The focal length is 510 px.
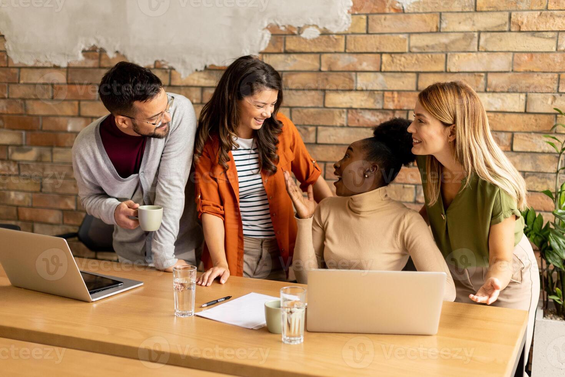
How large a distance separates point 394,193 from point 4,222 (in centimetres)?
235

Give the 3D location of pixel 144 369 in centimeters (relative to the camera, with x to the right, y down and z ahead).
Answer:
(-30, 39, 110)

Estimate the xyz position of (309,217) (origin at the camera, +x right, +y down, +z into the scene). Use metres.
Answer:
(0.10, 0.10, 1.81)

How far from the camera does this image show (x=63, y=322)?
1.28 metres

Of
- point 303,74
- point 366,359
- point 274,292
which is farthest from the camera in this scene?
point 303,74

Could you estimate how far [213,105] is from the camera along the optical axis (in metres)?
1.92

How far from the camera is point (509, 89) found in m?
2.28

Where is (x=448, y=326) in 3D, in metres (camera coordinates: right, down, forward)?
(0.42, 0.35, 1.28)

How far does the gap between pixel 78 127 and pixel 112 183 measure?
1240 mm

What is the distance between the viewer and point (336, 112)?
99.2 inches

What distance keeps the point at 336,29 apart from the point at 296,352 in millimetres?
1766

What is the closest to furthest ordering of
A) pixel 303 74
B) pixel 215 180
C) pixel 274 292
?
1. pixel 274 292
2. pixel 215 180
3. pixel 303 74

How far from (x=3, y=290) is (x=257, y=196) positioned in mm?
921

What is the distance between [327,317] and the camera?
1222 millimetres

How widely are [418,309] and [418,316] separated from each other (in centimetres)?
2

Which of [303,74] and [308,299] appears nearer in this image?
[308,299]

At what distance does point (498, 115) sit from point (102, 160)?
1721 mm

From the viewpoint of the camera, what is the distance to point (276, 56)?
2.56m

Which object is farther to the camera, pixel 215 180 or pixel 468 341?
pixel 215 180

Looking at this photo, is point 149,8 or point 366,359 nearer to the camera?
point 366,359

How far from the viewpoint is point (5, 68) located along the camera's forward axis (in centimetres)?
299

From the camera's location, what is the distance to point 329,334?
1.23 m

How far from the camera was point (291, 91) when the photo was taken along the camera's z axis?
2570 millimetres
